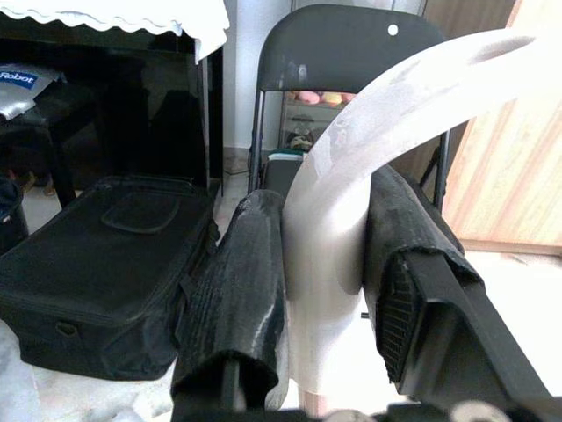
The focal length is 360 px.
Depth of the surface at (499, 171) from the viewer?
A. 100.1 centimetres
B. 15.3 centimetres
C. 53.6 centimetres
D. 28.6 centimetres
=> A
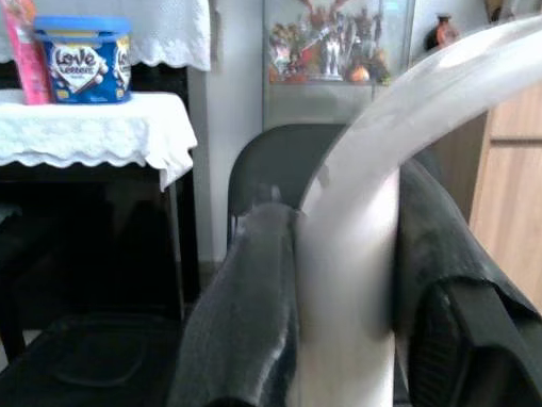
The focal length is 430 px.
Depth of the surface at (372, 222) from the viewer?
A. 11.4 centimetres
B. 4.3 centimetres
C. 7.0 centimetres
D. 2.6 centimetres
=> C
